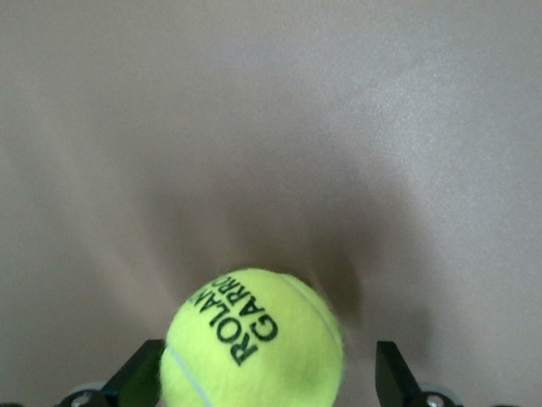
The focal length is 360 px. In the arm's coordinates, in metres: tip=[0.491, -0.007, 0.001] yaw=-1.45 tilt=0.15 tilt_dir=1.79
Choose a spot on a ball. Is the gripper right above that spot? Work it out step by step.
Ball: at (252, 356)
Going straight down, the gripper lands at: (274, 350)
Offset right in the picture ≈ 0.004 m
Offset up in the picture ≈ 0.022 m
Picture right, in the arm's axes = (cos(yaw), sin(yaw)) = (cos(-1.45), sin(-1.45)) = (0.121, -0.993)
Picture up, in the arm's axes = (-sin(yaw), cos(yaw)) = (0.993, 0.121)
Move = offset right · picture right + offset up · picture up = 0.004 · (0.121, -0.993) + 0.022 · (0.993, 0.121) = (0.022, -0.001) m
New position = tip + move = (0.491, -0.007) + (0.022, -0.001) = (0.513, -0.008) m
Distance to move = √(0.022² + (-0.001)²) = 0.022 m
Lined up (within 0.02 m)? 0.022 ≥ 0.02, so no
